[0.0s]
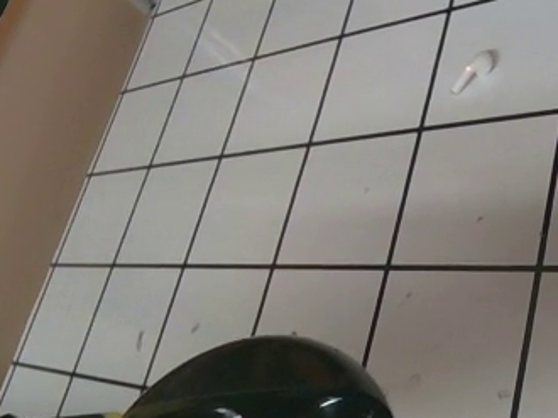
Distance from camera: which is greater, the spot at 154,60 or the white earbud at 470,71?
The spot at 154,60.
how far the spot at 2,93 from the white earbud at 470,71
Roughly 52.7 centimetres.
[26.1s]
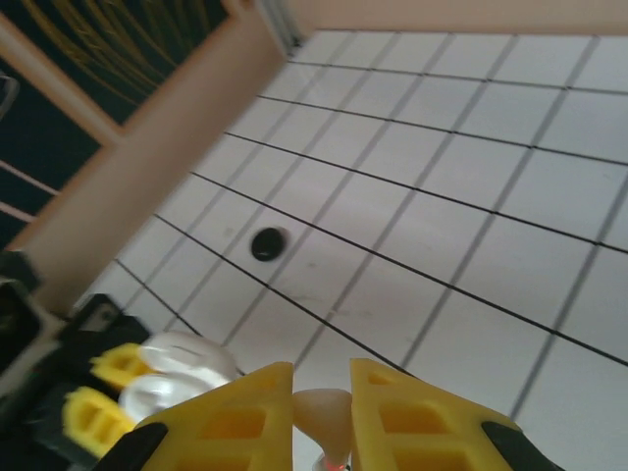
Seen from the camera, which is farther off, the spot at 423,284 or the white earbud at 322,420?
The spot at 423,284.
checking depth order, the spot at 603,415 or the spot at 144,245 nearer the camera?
The spot at 603,415.
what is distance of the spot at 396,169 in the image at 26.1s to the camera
Roughly 51.6 centimetres.
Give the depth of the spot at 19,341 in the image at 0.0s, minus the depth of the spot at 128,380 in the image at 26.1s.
51.7 centimetres.
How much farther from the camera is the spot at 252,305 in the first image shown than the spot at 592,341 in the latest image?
15.1 centimetres.
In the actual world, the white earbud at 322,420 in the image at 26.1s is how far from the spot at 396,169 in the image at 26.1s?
Roughly 45.8 centimetres.
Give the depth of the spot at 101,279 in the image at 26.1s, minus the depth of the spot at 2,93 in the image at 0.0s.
-11.7 centimetres.
